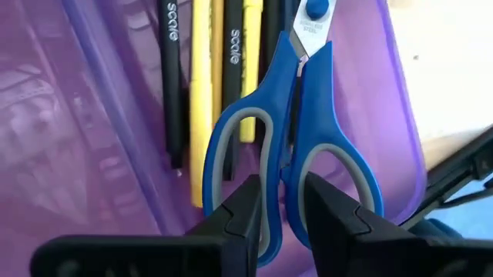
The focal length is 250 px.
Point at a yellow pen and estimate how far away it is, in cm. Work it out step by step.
Location: (201, 83)
Edge pixels: (190, 103), (212, 103)
Size in pixels = 212 - 190 = 22 px
Physical size ≈ 1.1 cm
Distance = focal length × physical size / size in pixels = 250 × 1.1 / 22 = 12.5 cm
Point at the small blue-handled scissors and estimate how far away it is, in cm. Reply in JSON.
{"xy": [266, 105], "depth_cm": 10.1}
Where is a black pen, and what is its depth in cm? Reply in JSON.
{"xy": [233, 35], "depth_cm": 14.0}
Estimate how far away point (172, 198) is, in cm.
14.0
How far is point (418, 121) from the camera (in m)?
0.202
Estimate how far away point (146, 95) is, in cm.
13.4
